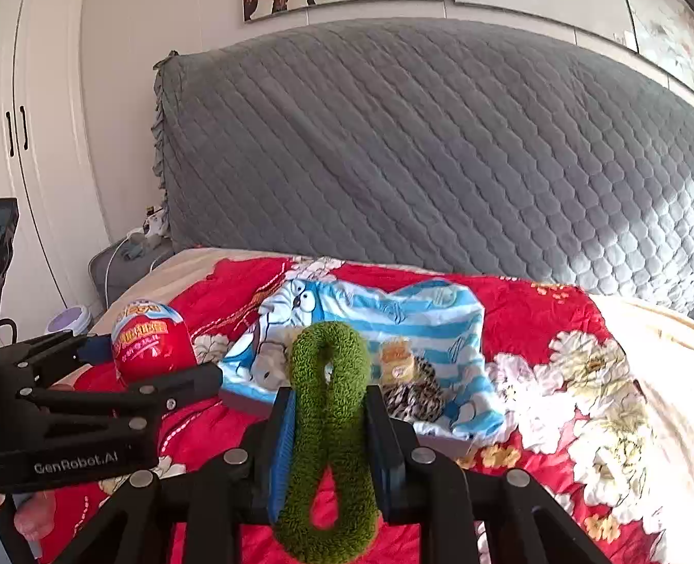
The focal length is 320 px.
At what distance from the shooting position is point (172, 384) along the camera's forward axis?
122 mm

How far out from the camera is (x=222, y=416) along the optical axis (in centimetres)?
34.2

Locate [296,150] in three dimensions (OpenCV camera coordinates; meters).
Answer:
(-0.111, -0.302, 0.669)

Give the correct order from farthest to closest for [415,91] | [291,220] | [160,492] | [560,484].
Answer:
[291,220]
[415,91]
[560,484]
[160,492]

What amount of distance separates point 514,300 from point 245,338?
17.06 inches

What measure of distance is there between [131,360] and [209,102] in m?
0.784

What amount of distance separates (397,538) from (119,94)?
171.2 centimetres

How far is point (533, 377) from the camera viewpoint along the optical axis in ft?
1.130

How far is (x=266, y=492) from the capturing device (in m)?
0.059

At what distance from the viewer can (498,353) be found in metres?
0.396

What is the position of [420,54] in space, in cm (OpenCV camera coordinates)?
(16.0, -48.6, 52.9)

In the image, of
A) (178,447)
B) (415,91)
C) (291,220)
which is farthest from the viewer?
(291,220)

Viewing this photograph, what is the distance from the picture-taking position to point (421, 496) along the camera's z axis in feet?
0.197

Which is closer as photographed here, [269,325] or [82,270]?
[269,325]

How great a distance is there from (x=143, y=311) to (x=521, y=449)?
13.75 inches

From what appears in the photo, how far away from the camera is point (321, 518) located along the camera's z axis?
0.740 ft

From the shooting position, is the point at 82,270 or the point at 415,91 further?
the point at 82,270

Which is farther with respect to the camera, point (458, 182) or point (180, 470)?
point (458, 182)

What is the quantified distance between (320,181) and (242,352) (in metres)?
0.440

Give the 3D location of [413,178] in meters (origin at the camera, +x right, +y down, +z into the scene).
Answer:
(0.141, -0.219, 0.630)

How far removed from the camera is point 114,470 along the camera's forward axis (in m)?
0.074

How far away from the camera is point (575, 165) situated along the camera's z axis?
50.8 centimetres

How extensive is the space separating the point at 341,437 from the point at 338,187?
0.639 metres
